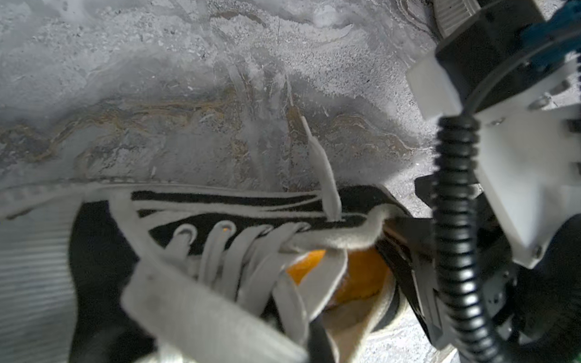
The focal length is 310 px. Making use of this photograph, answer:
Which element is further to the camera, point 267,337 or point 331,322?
point 331,322

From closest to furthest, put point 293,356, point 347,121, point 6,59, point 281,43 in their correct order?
1. point 293,356
2. point 6,59
3. point 281,43
4. point 347,121

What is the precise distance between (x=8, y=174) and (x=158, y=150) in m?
0.07

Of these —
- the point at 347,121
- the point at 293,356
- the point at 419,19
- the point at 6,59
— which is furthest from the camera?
the point at 419,19

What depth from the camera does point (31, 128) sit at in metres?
0.16

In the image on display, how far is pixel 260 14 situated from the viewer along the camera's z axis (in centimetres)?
21.0

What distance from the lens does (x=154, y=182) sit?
18.5cm

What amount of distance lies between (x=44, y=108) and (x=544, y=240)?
0.803 feet

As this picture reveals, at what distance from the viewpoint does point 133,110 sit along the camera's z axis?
18.1cm

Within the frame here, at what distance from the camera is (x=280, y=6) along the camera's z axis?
217mm

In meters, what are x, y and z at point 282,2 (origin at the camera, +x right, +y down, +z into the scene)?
(-0.006, -0.123, 0.217)

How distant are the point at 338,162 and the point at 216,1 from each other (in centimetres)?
13.6

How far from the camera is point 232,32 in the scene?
0.20m

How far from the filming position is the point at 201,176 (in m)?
0.20

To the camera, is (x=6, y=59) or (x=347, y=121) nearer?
(x=6, y=59)

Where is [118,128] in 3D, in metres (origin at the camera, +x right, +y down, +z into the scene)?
(-0.098, -0.029, 0.178)

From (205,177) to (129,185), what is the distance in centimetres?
4.4

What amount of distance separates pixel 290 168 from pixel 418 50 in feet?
0.54

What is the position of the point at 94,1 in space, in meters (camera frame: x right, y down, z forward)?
(-0.111, -0.096, 0.171)

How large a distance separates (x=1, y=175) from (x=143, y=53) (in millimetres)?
92

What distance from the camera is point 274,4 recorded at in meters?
0.21

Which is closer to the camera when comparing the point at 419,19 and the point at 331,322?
the point at 331,322

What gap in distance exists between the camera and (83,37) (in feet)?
0.56
